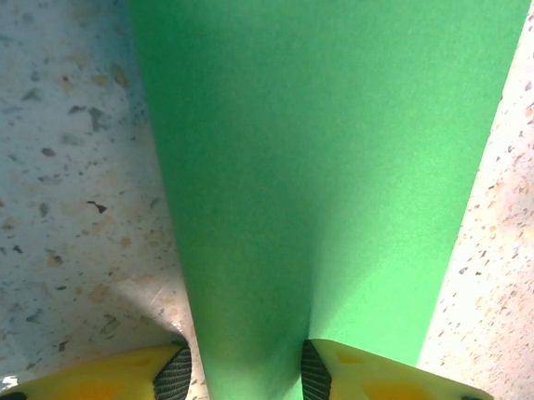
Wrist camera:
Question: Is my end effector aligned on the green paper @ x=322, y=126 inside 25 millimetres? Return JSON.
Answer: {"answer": false}

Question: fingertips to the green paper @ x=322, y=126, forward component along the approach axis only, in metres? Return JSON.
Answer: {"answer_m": 0.011}

